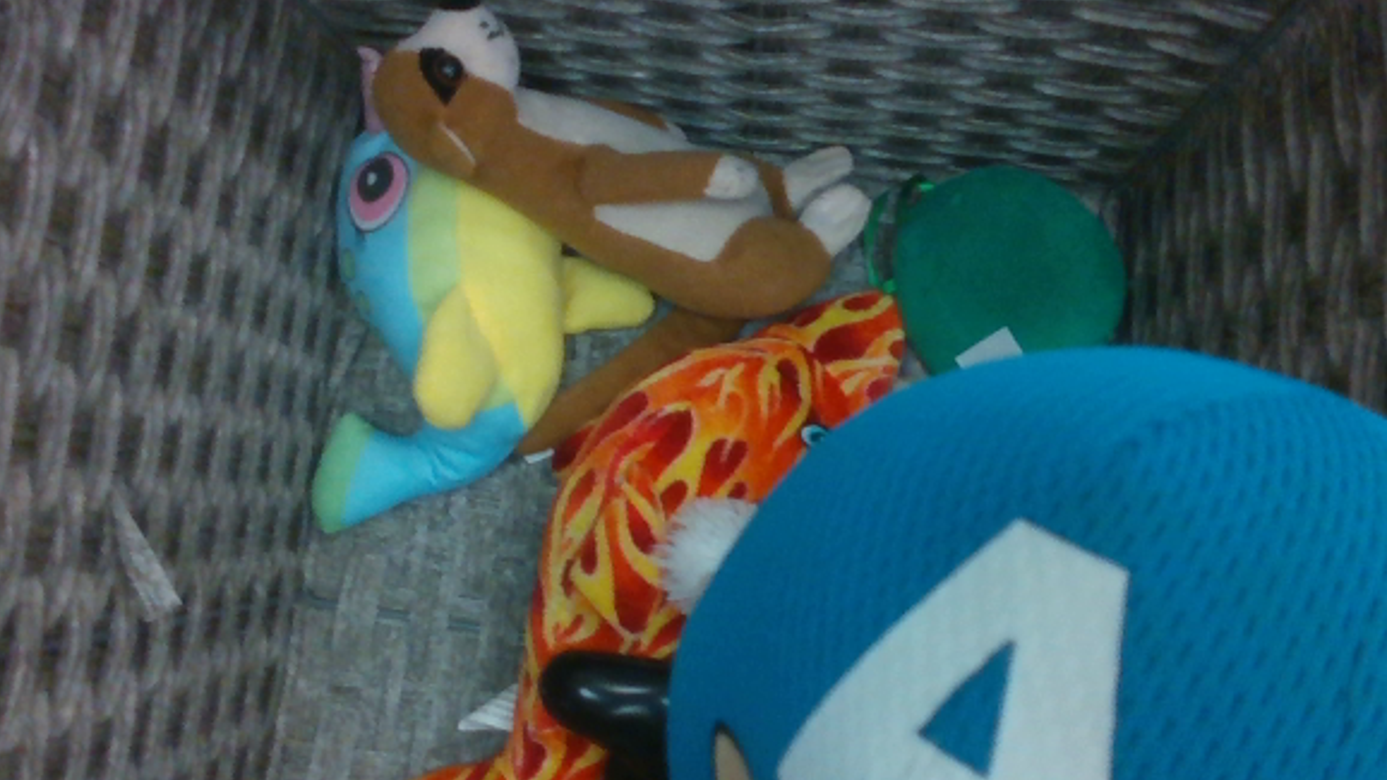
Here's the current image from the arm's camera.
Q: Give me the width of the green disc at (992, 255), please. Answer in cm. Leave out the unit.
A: 10.0
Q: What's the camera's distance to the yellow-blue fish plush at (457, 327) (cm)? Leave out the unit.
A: 57.2
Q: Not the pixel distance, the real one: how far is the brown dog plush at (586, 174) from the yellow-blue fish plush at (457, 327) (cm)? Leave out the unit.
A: 8.2
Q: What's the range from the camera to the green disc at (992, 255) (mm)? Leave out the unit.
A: 604
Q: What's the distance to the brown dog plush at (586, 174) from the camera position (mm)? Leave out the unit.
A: 545
